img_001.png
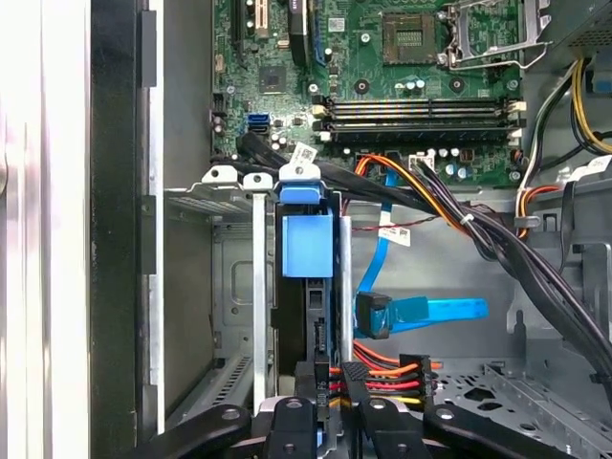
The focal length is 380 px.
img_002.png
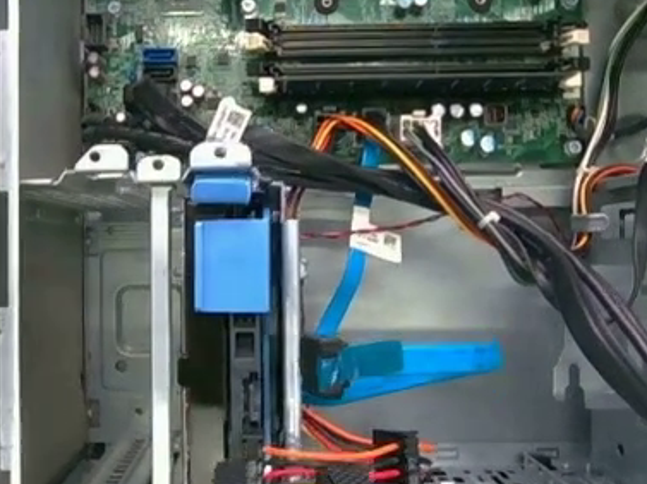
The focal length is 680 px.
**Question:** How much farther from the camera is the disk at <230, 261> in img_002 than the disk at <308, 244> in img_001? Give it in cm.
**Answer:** 3.2 cm

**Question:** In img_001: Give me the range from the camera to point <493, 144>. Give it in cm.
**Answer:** around 29.6 cm

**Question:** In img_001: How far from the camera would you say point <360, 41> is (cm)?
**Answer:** around 30.3 cm

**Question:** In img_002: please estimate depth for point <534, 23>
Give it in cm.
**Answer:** around 33.8 cm

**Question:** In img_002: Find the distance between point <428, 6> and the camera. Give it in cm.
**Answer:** around 33.9 cm

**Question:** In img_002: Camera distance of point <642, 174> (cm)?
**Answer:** around 28.1 cm

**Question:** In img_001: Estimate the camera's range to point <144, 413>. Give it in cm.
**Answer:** around 15.0 cm

